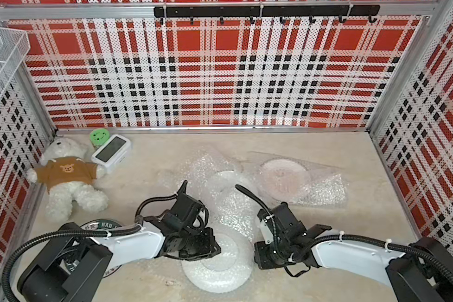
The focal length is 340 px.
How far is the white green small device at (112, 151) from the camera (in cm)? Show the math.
Edge pixels: (98, 165), (126, 137)
True size ≈ 13.2 cm
Apparent size = √((126 − 98)² + (165 − 137)²) = 40 px
Distance = focal length × true size ÷ apparent size = 340 × 13.2 ÷ 40 = 112.2 cm
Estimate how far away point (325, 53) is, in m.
1.05
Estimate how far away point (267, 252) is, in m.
0.82
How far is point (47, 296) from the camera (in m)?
0.47
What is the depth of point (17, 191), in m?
1.06
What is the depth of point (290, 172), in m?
1.09
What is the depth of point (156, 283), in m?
0.88
